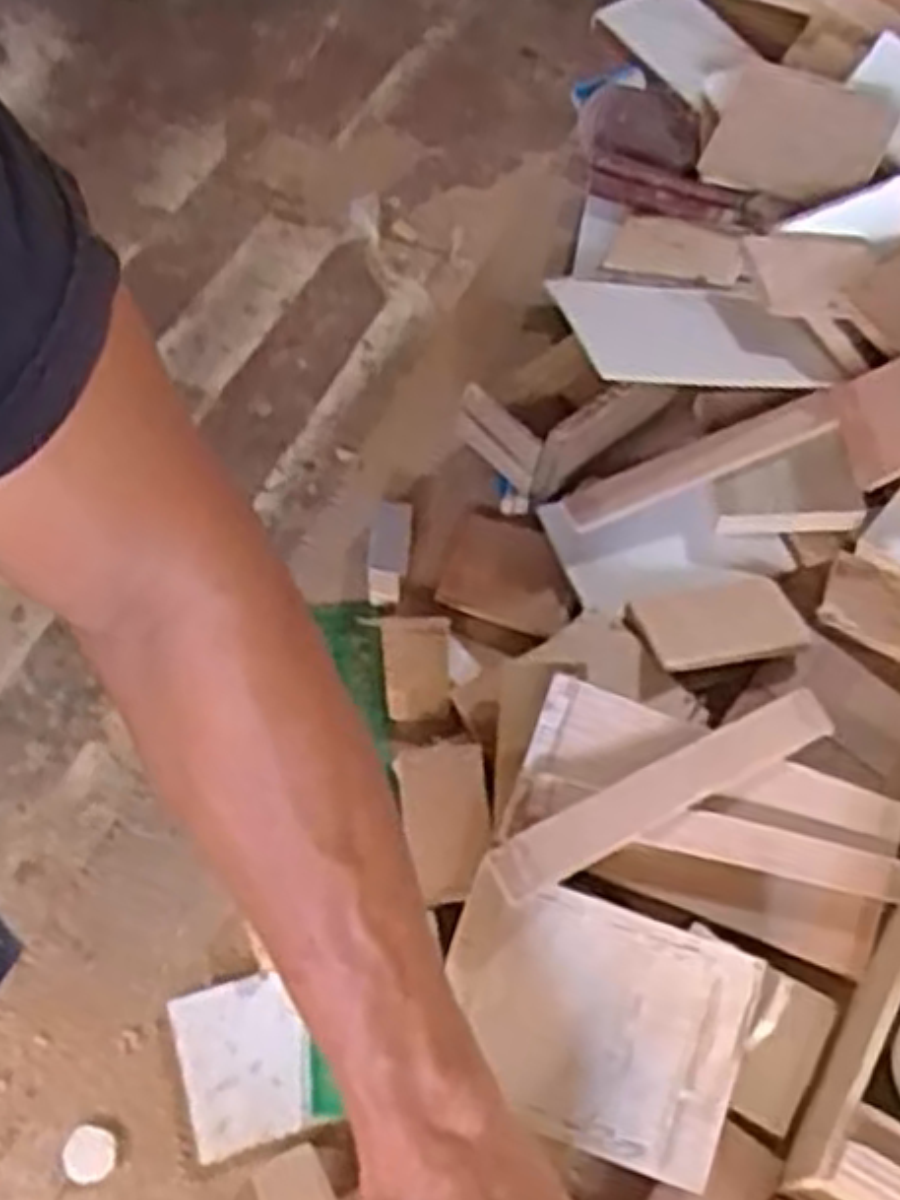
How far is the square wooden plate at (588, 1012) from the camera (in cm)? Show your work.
Opposite edges: (447, 974), (736, 1078)
Physical span ≈ 13.2 cm
Span in pixels = √((736 − 447)² + (1078 − 974)²) = 307 px
Focal length ≈ 1290 px
Distance from the camera = focal length × physical span / span in pixels = 1290 × 13.2 / 307 = 55.5 cm
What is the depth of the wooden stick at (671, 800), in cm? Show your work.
Opposite edges: (490, 883), (822, 710)
Physical span ≈ 17.2 cm
Span in pixels = √((822 − 490)² + (883 − 710)²) = 374 px
Distance from the camera = focal length × physical span / span in pixels = 1290 × 17.2 / 374 = 59.3 cm
